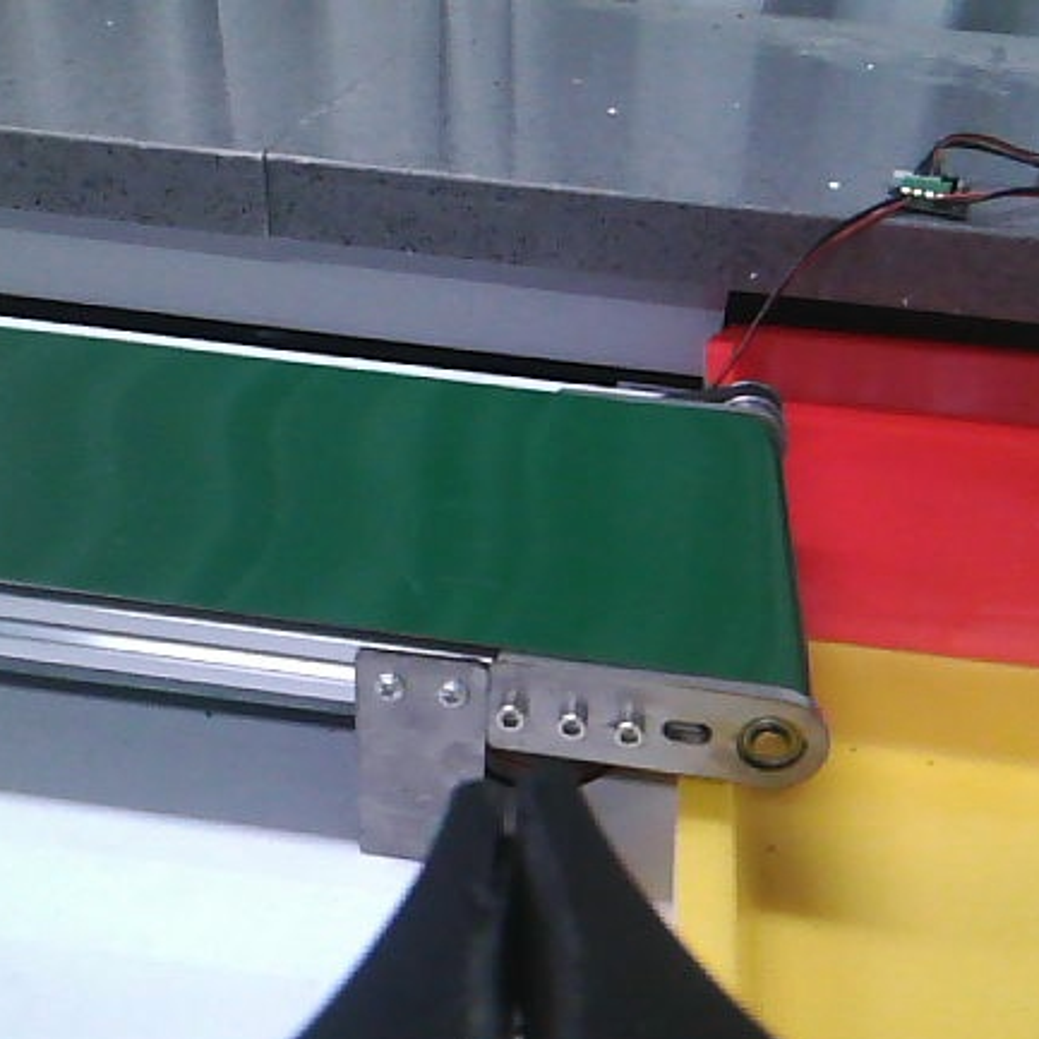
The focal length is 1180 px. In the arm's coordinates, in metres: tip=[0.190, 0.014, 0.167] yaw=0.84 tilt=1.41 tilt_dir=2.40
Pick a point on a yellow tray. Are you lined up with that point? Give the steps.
Yellow tray: at (1004, 922)
Going straight down, the gripper lands: below the image
Offset right in the image ~ 0.133 m
Offset up in the image ~ 0.136 m
Image right, in the arm's axes = (cos(yaw), sin(yaw)) = (cos(0.84), sin(0.84)) = (0.667, 0.745)
Image up, in the arm's axes = (-sin(yaw), cos(yaw)) = (-0.745, 0.667)
Move = offset right * image right + offset up * image up = 0.133 * (0.667, 0.745) + 0.136 * (-0.745, 0.667) = (-0.013, 0.190) m
Target = tip + move = (0.190, 0.014) + (-0.013, 0.190) = (0.177, 0.204) m
Distance to move = sqrt((-0.013)**2 + 0.190**2) = 0.190 m
Lined up (within 0.02 m)? 0.190 >= 0.02, so no
